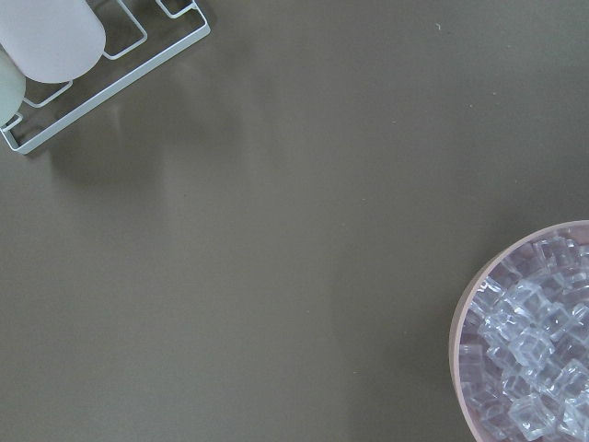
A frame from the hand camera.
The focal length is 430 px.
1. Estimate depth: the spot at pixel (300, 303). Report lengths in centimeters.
about 39.9 cm
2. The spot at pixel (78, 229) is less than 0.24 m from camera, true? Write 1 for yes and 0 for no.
0
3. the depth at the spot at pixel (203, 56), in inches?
about 16.8 in
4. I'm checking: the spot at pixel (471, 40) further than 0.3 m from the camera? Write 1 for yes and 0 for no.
1
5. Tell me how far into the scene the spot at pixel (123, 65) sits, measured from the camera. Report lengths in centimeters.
about 42.4 cm
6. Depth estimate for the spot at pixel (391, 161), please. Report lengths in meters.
about 0.407 m
